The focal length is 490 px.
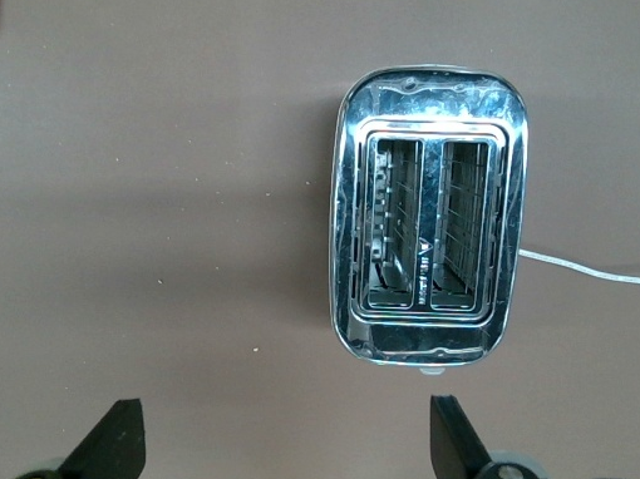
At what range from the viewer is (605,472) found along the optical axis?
0.64 m

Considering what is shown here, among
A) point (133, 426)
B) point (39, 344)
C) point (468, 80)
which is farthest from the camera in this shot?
point (39, 344)

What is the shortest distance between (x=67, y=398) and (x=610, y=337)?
0.69m

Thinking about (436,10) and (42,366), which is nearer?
(436,10)

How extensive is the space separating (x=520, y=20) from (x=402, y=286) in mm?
327

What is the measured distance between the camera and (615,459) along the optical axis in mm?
631

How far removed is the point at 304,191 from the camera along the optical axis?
22.45 inches

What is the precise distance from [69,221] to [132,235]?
78 millimetres

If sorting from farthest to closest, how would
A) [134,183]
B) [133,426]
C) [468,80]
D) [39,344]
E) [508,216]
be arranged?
[39,344], [134,183], [508,216], [468,80], [133,426]

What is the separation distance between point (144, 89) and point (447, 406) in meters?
0.52

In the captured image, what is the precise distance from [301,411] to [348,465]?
0.10 m

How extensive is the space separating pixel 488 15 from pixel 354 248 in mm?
322

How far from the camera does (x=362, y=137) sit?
0.38 meters

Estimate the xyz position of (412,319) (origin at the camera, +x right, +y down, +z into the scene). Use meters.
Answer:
(0.078, 0.067, 0.412)

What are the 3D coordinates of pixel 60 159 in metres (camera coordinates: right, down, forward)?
(-0.307, -0.094, 0.568)

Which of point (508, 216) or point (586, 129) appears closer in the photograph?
point (508, 216)

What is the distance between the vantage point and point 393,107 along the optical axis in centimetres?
37.4

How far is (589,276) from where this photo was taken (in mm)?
581

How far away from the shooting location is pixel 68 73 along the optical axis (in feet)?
1.80

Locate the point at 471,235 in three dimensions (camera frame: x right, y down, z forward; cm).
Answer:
(13.4, -0.4, 43.1)

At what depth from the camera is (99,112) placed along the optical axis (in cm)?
55.6

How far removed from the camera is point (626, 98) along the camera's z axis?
21.16 inches

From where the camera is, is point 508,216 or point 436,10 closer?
point 508,216
